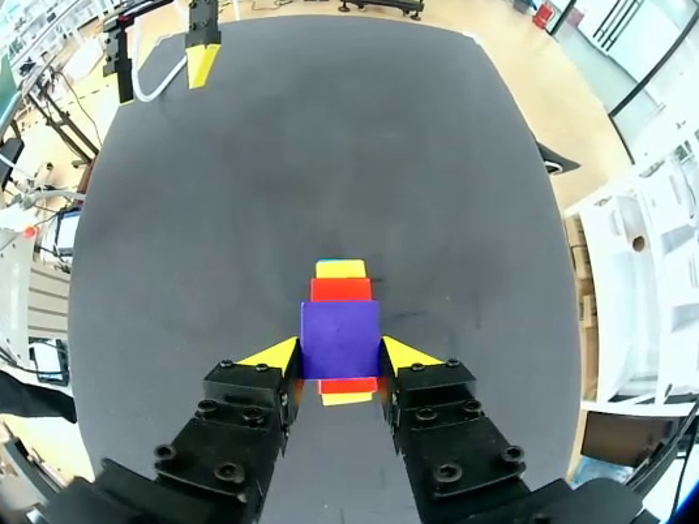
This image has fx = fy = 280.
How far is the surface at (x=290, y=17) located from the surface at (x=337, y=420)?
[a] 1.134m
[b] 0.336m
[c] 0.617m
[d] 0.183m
c

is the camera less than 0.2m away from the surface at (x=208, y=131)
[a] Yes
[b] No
b

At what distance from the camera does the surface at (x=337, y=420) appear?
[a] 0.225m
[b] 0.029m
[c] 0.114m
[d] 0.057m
a

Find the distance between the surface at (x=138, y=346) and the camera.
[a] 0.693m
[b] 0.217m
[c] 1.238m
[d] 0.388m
b

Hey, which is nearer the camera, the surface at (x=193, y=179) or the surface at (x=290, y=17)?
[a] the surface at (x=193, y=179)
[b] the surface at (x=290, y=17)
a

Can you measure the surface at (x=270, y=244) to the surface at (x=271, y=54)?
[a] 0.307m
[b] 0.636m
a

